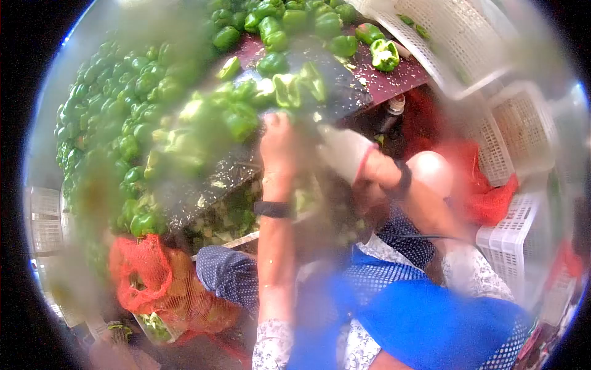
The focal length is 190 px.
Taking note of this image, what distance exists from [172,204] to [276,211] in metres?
0.36

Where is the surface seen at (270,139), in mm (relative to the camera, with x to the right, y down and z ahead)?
(-70, -87, 310)

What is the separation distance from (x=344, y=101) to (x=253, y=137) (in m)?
0.23

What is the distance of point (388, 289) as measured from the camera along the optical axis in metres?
0.25

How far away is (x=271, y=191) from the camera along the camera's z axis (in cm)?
30.8

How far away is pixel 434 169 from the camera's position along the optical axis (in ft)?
1.04

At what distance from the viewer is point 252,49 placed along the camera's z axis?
474mm

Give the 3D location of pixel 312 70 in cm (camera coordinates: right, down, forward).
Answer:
(0.1, -28.7, 38.8)

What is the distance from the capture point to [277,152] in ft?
1.00

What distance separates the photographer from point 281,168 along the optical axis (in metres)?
0.30

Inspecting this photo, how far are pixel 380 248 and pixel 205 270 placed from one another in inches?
16.20

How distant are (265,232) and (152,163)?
445 millimetres

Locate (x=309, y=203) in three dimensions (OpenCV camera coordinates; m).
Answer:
(-0.008, 0.032, 0.498)

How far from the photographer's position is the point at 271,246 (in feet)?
0.96

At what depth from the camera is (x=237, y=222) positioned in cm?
52.0

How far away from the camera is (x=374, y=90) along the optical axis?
43.2cm
